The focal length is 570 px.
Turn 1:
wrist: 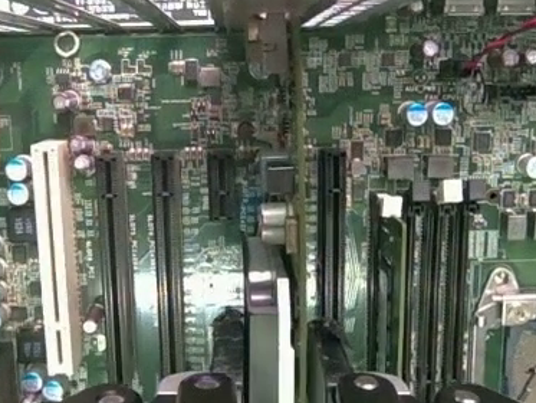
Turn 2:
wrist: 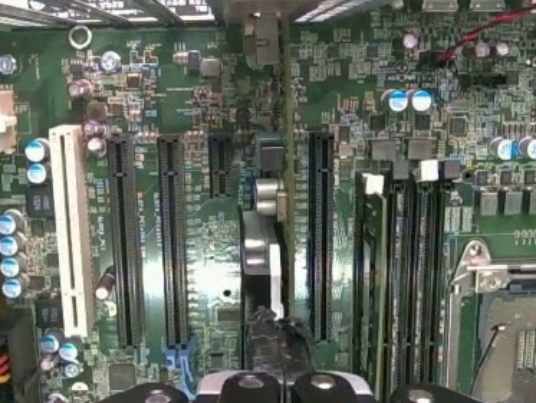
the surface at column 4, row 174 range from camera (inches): 9.0
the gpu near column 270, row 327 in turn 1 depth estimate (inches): 5.2
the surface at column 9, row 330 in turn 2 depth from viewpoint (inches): 8.8
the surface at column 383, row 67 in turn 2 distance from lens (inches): 8.9
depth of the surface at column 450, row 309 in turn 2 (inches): 9.9
